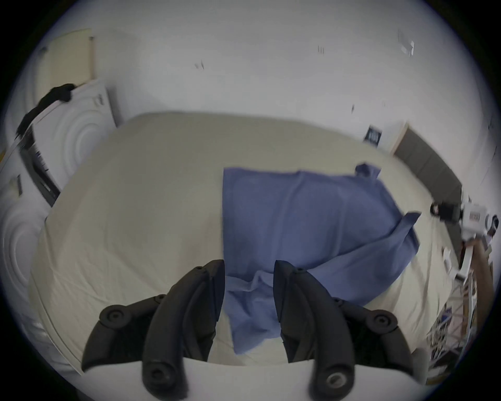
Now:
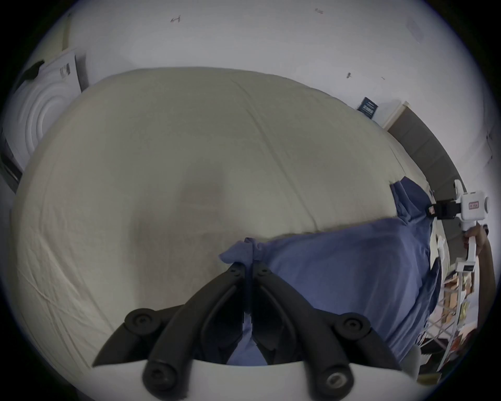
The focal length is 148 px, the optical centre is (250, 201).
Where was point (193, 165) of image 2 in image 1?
[250, 214]
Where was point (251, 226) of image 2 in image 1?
[289, 251]
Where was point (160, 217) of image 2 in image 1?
[235, 247]
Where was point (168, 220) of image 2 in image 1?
[240, 250]
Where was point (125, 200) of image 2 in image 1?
[207, 237]
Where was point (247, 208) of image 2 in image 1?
[286, 241]
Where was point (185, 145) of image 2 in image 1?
[242, 199]
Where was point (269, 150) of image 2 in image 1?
[297, 201]
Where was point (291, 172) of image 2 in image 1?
[311, 216]
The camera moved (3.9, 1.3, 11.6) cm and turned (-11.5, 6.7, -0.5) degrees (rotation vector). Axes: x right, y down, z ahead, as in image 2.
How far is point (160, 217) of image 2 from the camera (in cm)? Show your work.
In image 1: (235, 247)
Lens distortion: too large to triangulate
Depth ~ 13.6 cm
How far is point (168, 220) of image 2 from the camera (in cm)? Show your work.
In image 1: (240, 250)
Lens distortion: too large to triangulate
Depth ~ 13.6 cm
